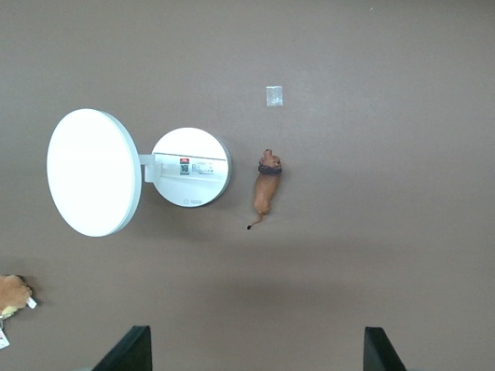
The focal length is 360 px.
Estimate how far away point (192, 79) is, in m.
0.550
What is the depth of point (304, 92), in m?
0.548
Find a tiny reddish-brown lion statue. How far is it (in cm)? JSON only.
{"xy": [268, 184], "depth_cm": 50.7}
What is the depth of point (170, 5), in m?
0.539
